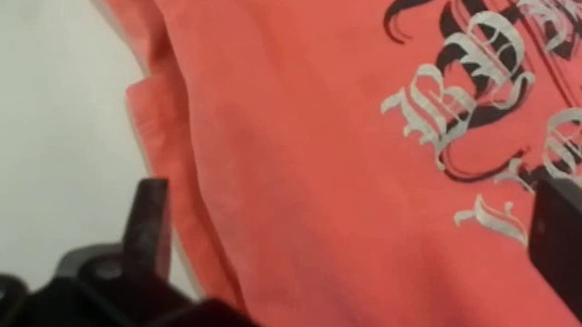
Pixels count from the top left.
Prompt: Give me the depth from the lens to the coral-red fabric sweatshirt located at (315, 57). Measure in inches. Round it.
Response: Roughly 9 in from the viewpoint.

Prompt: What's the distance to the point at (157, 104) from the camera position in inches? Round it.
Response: Roughly 10 in from the viewpoint.

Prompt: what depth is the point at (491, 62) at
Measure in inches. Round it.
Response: Roughly 9 in from the viewpoint.

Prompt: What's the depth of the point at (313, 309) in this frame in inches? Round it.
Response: Around 10 in.

